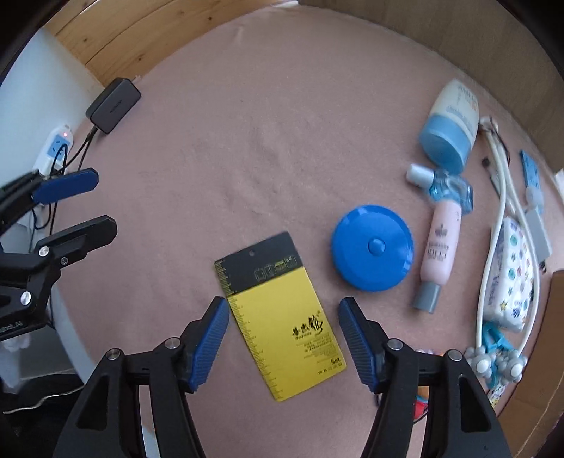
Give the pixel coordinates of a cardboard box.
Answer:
(543, 352)

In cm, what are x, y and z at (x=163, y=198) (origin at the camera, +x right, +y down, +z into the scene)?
(-9.4, -3.7, 15.0)

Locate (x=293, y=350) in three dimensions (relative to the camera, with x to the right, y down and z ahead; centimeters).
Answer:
(0.6, 6.1, 11.6)

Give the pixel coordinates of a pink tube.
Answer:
(439, 250)

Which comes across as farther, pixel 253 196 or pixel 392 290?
pixel 253 196

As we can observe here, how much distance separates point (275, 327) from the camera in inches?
4.69

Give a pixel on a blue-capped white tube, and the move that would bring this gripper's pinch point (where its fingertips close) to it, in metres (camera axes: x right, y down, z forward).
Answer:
(451,123), offset (0.124, -0.128, -0.023)

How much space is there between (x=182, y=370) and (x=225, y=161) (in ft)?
0.449

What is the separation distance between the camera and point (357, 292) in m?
0.122

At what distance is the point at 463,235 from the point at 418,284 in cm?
5.6

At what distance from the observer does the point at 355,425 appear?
0.105 meters

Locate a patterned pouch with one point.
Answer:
(511, 275)

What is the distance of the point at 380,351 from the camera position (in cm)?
7.1

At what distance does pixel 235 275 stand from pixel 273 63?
21.3 centimetres

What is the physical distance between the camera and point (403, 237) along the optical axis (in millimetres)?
109

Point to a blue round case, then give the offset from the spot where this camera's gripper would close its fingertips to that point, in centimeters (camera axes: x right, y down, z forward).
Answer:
(373,247), offset (4.7, -3.6, -1.8)

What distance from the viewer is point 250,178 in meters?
0.143

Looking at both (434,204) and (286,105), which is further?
(286,105)

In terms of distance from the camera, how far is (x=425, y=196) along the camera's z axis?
12.7 cm

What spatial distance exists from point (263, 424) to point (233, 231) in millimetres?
136

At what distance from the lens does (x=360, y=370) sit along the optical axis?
78 mm

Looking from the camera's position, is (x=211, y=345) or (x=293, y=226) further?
(x=293, y=226)
